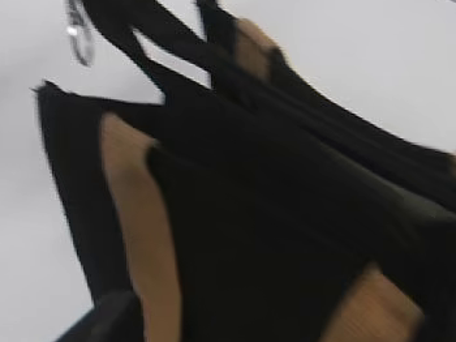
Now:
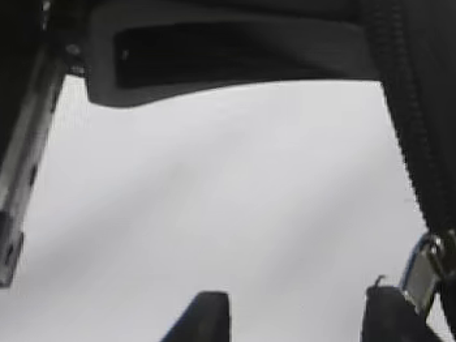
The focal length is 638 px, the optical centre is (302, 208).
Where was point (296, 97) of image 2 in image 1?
hidden
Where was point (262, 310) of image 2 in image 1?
hidden
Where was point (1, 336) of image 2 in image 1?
out of view
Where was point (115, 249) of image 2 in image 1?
out of view
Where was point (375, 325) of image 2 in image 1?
on the gripper
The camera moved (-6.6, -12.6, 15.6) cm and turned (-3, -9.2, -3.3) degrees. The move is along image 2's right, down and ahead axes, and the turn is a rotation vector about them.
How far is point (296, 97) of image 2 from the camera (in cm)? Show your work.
Match in image 1: hidden, so can't triangulate
Depth ≈ 43.3 cm
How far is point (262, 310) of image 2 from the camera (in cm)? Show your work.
Match in image 1: hidden, so can't triangulate
Depth ≈ 35.6 cm
